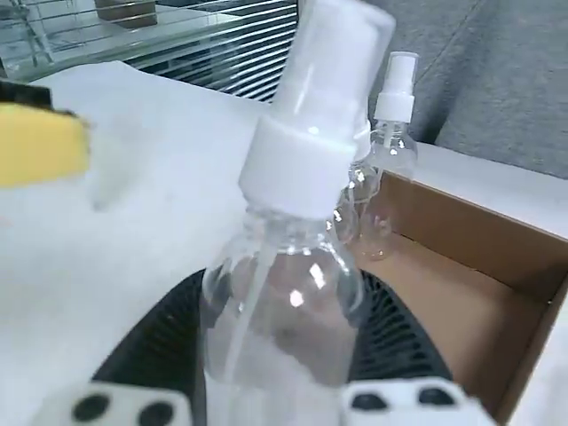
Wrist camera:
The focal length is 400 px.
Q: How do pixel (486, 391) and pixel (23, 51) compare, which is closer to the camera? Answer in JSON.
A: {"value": "pixel (486, 391)"}
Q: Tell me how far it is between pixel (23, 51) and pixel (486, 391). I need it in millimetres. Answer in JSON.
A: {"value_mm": 811}
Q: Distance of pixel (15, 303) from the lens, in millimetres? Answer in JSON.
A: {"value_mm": 298}
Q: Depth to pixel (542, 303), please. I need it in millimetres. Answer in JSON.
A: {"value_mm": 310}
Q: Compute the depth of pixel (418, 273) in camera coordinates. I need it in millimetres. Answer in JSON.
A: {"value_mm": 323}
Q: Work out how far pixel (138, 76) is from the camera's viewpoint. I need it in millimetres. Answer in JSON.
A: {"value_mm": 701}
